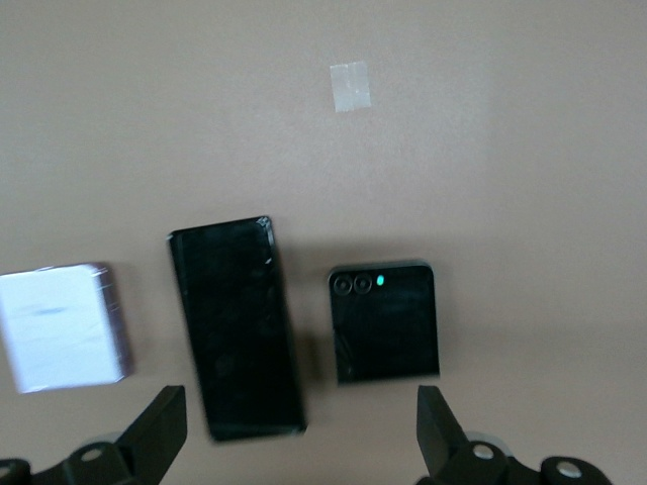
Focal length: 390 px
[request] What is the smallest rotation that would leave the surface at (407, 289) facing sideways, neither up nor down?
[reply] 87 deg
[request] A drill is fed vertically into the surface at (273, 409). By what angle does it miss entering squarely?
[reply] 2 deg
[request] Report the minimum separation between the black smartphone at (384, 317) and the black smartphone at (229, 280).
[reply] 27 millimeters
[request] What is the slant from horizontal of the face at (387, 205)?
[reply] 0 deg
